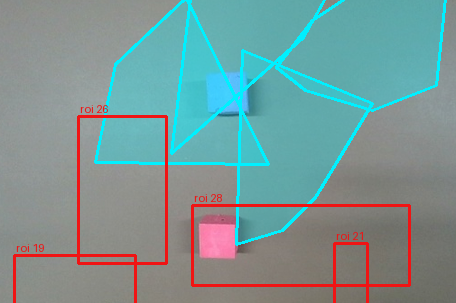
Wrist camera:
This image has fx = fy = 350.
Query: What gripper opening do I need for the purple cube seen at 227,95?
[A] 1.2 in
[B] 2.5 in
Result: B
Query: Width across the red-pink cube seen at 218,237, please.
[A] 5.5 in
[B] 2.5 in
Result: B
